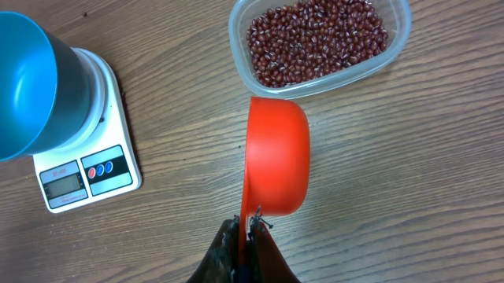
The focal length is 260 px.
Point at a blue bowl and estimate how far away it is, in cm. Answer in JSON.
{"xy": [44, 79], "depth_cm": 34.4}
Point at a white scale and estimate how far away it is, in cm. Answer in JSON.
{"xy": [87, 170], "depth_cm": 34.5}
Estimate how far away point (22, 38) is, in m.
0.32
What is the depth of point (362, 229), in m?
0.28
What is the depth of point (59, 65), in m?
0.26
